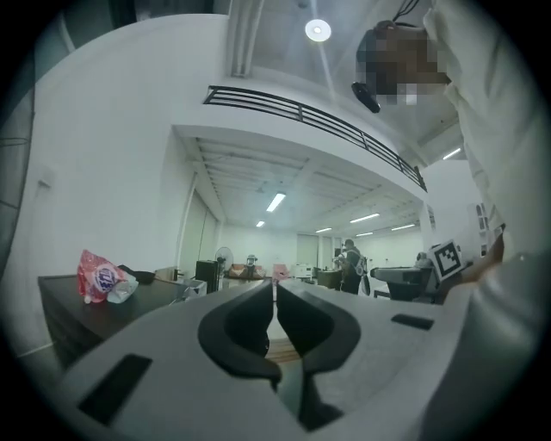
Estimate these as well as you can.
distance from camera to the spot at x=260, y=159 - 220.4 centimetres
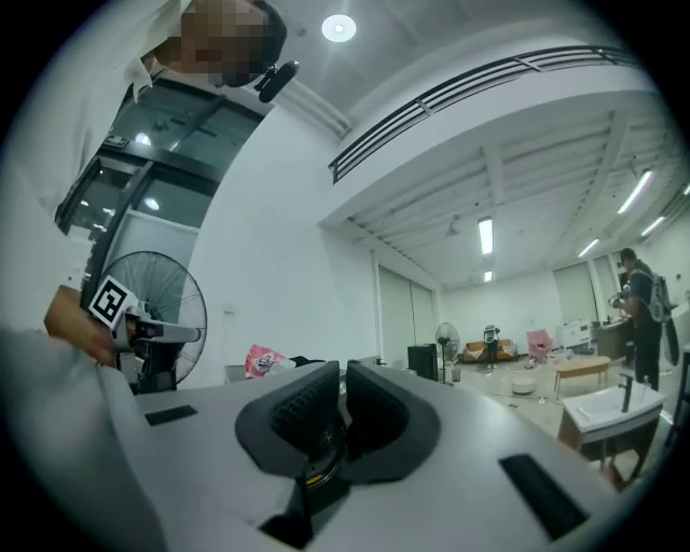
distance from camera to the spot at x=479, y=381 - 294.9 centimetres
